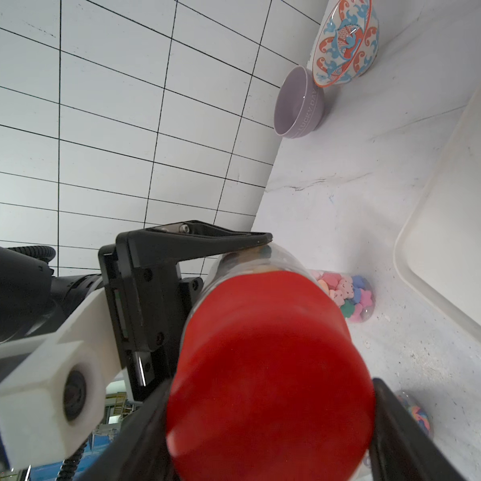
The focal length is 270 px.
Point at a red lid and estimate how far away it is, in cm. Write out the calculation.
Position in the image: (271, 403)
Edges: (175, 375), (369, 375)
Span in the image = 369 − 175 = 194 px
Real span ≈ 5.7 cm
Depth = focal length × real span / span in the image = 270 × 5.7 / 194 = 7.9 cm
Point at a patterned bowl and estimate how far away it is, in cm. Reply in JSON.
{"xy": [348, 39], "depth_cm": 43.1}
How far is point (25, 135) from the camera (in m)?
0.496
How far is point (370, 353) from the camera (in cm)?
34.8
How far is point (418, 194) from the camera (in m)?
0.315
